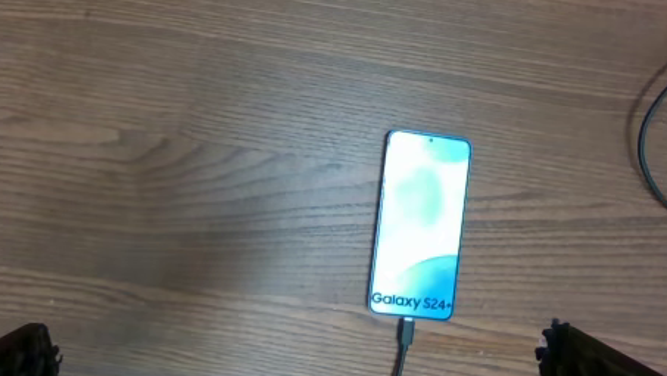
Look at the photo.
Input: How far does the camera sit from the little black connector at (405, 335)? In meters, please. No need to be exact.
Output: 0.42
Input: How far from the camera would you say point (139, 134) is? In meters, please. No need to be exact.
Output: 0.38
Input: Compute the norm of the vector from point (435, 336) to the little black connector at (405, 335). In meters, please. No need to be exact.
Output: 0.03
Input: Let me know the depth of point (108, 348). In meters, please. No need to be exact.
Output: 0.37
Input: please estimate depth for point (435, 336)
In meters, please. No need to be exact.
Output: 0.43
